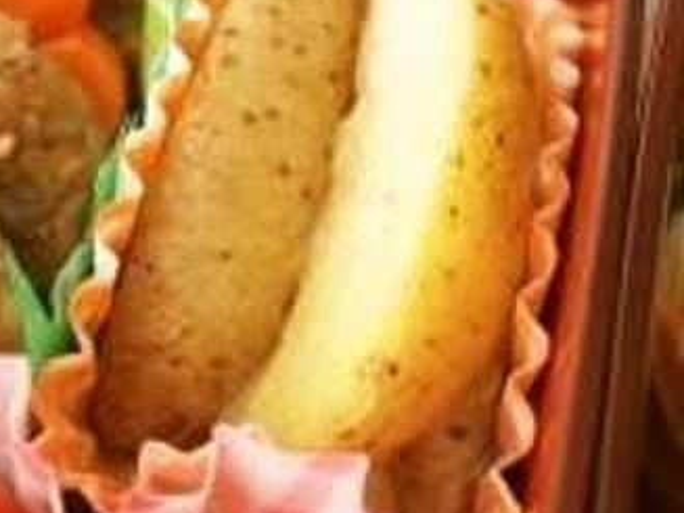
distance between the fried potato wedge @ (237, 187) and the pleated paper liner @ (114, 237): 15 millimetres.
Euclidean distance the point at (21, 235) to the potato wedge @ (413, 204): 45 millimetres.
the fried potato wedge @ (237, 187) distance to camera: 406 millimetres.
